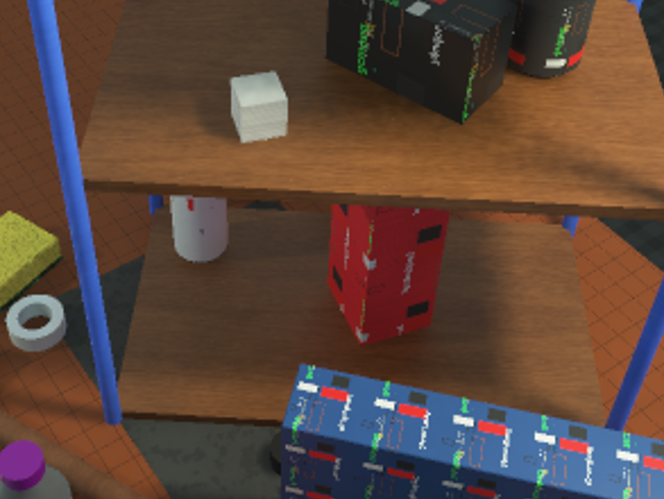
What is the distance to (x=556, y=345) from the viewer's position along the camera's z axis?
3.231 ft

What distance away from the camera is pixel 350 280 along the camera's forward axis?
950mm

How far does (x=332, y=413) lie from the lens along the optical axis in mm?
709

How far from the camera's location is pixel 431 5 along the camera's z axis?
73.7 cm

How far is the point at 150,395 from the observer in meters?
0.927

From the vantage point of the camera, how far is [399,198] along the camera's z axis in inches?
28.14

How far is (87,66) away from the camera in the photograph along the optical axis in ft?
4.110

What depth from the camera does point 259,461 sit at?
0.901m
